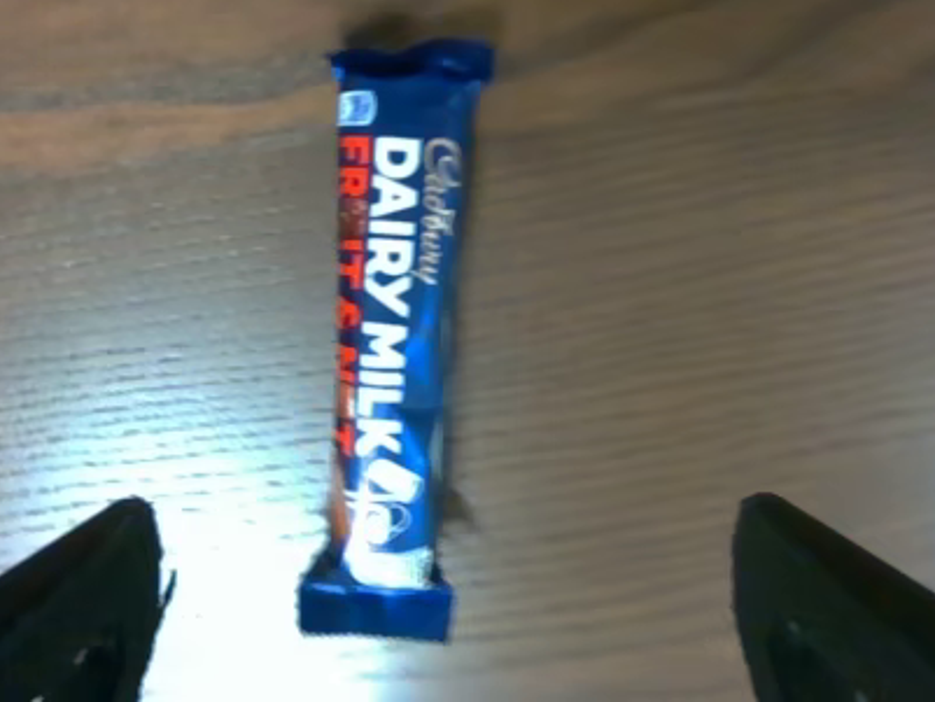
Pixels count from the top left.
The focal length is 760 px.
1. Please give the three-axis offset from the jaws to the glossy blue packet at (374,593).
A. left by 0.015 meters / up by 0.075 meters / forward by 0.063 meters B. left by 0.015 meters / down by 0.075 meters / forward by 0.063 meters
B.
